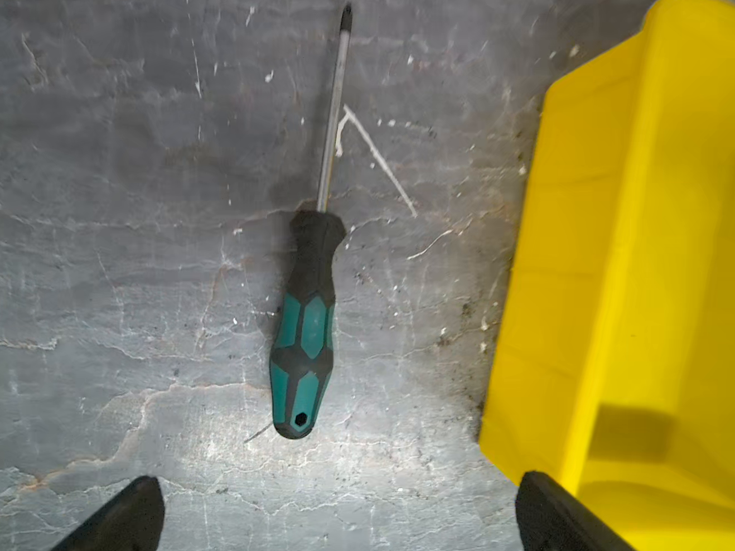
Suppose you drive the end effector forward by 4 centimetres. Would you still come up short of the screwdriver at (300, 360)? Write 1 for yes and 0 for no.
1
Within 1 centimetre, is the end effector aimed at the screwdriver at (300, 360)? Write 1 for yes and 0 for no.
0
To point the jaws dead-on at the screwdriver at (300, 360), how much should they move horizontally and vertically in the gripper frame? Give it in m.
You'd move 0.018 metres to the left and 0.021 metres down.
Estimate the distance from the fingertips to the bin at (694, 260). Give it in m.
Close to 0.319 metres.
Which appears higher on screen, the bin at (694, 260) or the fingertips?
The bin at (694, 260) is higher in the picture.
